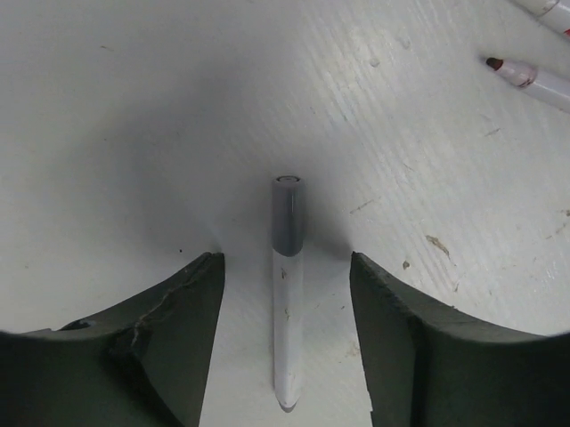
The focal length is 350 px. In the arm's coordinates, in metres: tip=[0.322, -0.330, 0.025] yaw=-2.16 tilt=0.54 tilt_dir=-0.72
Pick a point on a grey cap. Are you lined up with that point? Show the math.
Grey cap: pixel (288, 217)
Spot straight below the gripper: (285, 255)
Gap right in the image ≈ 0.001 m
Gap up in the image ≈ 0.020 m
Image right, in the arm's axes = (cos(yaw), sin(yaw)) = (cos(-2.16), sin(-2.16)) = (-0.556, -0.831)
Image up, in the arm's axes = (-sin(yaw), cos(yaw)) = (0.831, -0.556)
Move = gap right · image right + gap up · image up = 0.001 · (-0.556, -0.831) + 0.020 · (0.831, -0.556) = (0.016, -0.012) m
Goal = tip + move = (0.322, -0.330) + (0.016, -0.012) = (0.338, -0.342) m
Length of the move = √(0.016² + (-0.012)²) = 0.02000 m
Lined up (within 0.02 m)? 0.02000 ≥ 0.02, so no
